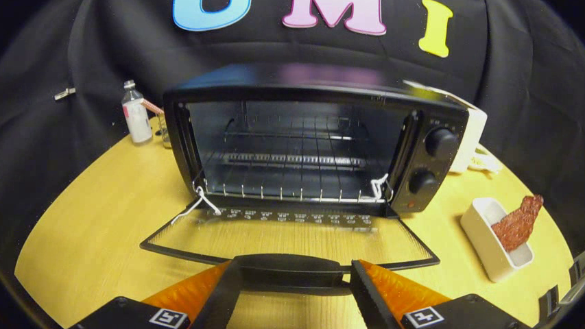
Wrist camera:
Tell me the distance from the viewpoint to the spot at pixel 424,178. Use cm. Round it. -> I'd say 24cm.
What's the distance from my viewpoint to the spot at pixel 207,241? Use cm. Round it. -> It's roughly 26cm from the lens.
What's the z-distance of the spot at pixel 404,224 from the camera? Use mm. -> About 276mm from the camera.
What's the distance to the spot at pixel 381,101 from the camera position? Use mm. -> It's about 194mm away.
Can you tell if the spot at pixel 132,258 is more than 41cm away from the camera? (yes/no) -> No
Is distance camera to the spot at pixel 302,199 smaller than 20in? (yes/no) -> Yes
